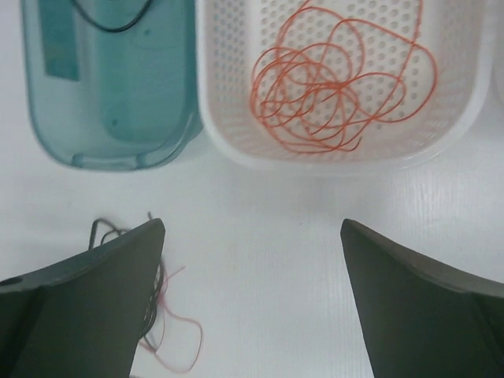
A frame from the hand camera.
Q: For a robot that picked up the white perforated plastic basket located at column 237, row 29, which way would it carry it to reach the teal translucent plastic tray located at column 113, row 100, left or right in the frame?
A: left
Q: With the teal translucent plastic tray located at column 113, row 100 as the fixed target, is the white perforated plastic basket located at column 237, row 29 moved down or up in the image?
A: down
